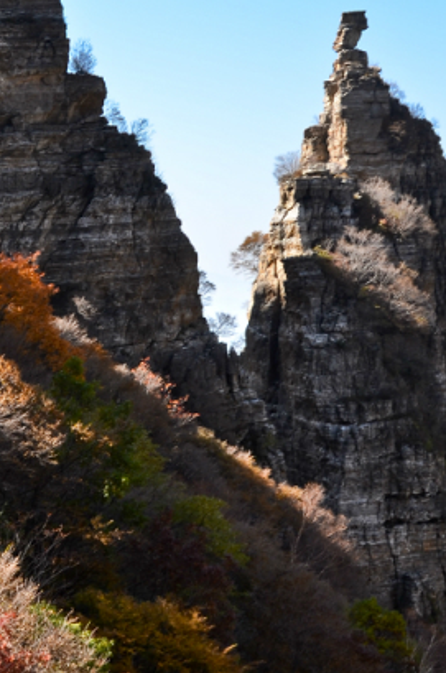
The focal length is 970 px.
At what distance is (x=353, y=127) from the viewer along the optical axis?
175ft

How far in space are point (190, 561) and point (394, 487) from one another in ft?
79.9

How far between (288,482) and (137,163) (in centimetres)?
1617

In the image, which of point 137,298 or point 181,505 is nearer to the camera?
point 181,505

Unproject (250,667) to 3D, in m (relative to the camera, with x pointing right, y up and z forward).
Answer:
(0.51, -6.82, 21.61)

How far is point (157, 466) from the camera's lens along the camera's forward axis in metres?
27.9

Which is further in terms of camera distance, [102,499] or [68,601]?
[102,499]

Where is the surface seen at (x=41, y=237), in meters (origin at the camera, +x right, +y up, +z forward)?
(-7.92, 4.32, 41.97)

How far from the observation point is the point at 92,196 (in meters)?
43.0

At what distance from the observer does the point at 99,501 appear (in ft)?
75.8

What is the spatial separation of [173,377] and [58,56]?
50.6ft

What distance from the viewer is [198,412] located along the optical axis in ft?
144

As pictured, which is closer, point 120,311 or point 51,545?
point 51,545

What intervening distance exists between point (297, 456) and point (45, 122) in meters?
19.3

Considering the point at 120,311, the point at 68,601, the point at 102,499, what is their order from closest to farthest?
1. the point at 68,601
2. the point at 102,499
3. the point at 120,311

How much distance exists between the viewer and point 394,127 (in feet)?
178

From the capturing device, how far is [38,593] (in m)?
17.6

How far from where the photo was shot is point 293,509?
40.1 metres

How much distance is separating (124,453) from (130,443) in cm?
73

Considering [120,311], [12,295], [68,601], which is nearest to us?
[68,601]

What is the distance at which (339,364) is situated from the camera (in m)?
47.6

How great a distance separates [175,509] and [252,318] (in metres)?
24.6

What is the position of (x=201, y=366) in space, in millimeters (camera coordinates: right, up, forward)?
(-1023, -1272, 45079)
